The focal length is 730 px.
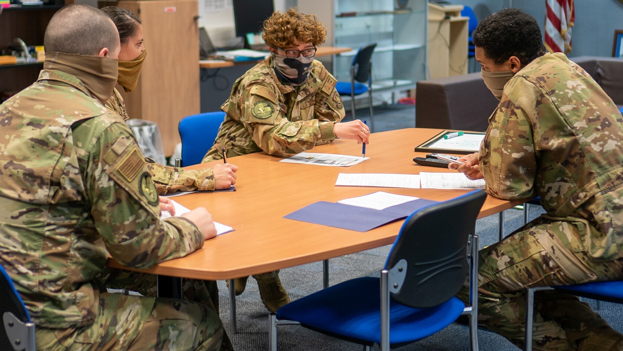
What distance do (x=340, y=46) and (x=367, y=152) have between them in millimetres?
4667

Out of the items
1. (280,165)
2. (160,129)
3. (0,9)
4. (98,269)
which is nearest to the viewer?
(98,269)

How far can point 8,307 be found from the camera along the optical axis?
1.49m

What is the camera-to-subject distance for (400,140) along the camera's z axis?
123 inches

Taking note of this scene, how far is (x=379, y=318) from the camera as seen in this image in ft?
6.30

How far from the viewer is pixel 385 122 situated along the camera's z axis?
7.12 m

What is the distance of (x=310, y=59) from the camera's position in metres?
2.85

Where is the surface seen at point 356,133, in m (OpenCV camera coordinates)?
(0.16, -0.16, 2.70)

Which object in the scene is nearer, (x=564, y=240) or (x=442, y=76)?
(x=564, y=240)

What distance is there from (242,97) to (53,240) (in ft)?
4.54

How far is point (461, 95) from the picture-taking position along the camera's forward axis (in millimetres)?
5044

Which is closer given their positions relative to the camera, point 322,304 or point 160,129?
point 322,304

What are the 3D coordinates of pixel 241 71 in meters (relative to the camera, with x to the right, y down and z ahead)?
(-0.64, -0.95, 6.61)

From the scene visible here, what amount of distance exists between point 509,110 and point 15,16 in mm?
4001

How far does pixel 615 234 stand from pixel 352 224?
0.76 metres

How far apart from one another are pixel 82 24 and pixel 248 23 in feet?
15.5

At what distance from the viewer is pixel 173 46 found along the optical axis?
5400 mm

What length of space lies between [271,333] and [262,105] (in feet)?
3.63

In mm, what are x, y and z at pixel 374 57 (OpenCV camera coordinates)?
(674, -1275, 7871)

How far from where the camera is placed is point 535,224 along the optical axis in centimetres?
229

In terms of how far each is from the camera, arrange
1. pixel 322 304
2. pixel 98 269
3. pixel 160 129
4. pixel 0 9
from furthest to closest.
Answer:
pixel 160 129, pixel 0 9, pixel 322 304, pixel 98 269

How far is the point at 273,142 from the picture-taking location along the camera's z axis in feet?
9.02

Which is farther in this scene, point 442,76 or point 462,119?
point 442,76
